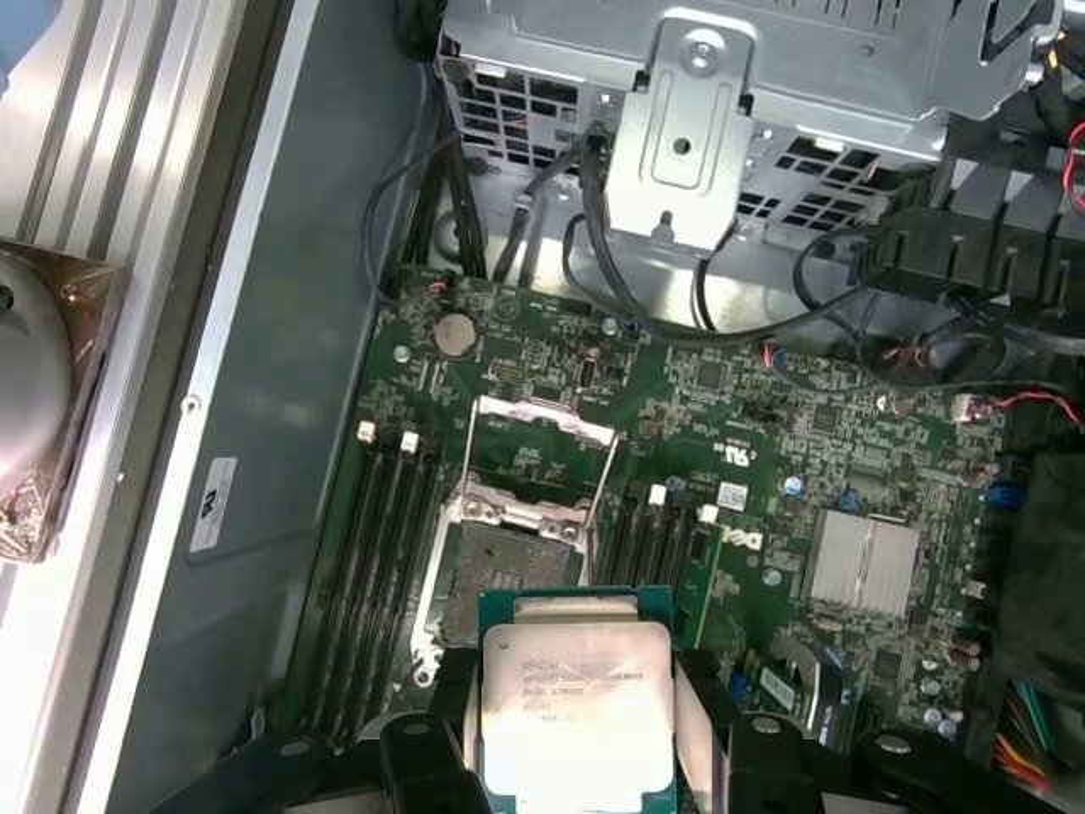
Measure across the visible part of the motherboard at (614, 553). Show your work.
True span: about 30.4 cm
Opposite edges: (332, 492), (965, 630)
Span in the image = sqrt((965 - 332)^2 + (630 - 492)^2) = 648 px
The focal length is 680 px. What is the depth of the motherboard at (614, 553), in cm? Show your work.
Depth = focal length * true span / span in the image = 680 * 30.4 / 648 = 31.9 cm
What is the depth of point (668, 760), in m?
0.151
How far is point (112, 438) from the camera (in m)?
0.348
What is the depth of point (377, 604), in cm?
31.5
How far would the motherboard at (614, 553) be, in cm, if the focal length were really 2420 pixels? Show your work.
Depth = focal length * true span / span in the image = 2420 * 30.4 / 648 = 113.5 cm
